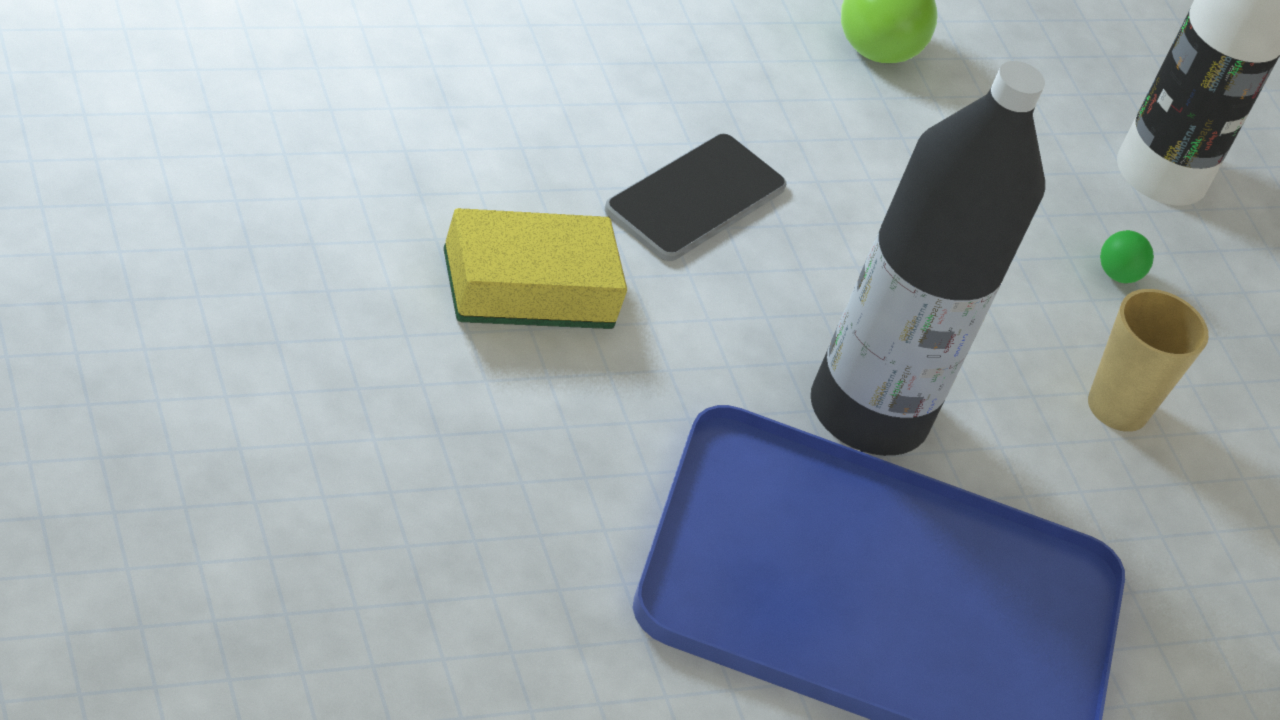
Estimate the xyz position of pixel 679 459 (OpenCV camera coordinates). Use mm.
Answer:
(26, 67, 1937)

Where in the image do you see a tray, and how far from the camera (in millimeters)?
[874, 582], 1901 millimeters

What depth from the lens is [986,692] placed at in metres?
1.860

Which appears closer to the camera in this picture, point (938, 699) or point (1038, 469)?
point (938, 699)

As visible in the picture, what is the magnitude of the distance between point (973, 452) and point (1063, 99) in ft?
1.383

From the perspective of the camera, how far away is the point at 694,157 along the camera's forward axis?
2141 millimetres

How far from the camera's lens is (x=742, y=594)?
73.43 inches

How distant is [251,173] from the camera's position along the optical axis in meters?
2.022

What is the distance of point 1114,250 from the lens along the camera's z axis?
7.066ft

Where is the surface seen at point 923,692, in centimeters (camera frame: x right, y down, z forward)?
(18.1, 21.2, 184.7)

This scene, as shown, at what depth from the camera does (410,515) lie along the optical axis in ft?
6.051

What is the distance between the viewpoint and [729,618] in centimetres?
184.8

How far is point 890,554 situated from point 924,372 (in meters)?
0.123

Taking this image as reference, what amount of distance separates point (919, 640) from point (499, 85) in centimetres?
55.5

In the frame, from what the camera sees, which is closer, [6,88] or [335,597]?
[335,597]

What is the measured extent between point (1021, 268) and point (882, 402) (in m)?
0.261

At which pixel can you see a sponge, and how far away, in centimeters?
(534, 269), 197.0 centimeters

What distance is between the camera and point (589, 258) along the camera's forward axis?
199.1 centimetres

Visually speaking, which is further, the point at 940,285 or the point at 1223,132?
the point at 1223,132
